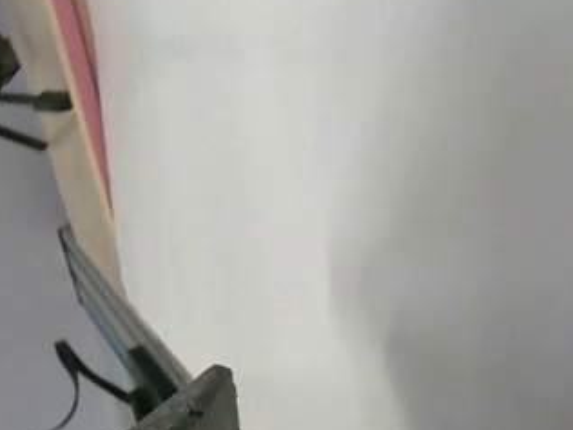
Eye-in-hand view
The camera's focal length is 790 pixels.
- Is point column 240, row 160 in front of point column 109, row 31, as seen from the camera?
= Yes
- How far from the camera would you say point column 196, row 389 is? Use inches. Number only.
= 5.0
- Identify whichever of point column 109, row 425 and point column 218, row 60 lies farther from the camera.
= point column 109, row 425
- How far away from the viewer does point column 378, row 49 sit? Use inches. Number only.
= 6.0
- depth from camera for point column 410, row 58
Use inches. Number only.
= 5.7
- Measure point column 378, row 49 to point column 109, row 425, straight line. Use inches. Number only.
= 27.1
